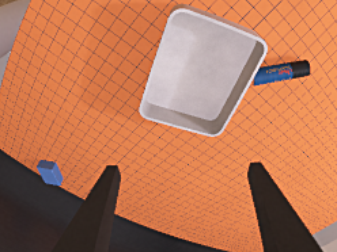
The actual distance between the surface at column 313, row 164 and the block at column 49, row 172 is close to 42 cm.
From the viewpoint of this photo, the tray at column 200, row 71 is 23 cm away.
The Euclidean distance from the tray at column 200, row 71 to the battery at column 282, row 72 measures 8 cm.
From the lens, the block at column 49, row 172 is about 33 cm away.
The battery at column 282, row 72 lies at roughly 21 cm from the camera.
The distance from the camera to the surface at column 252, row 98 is 25 cm.
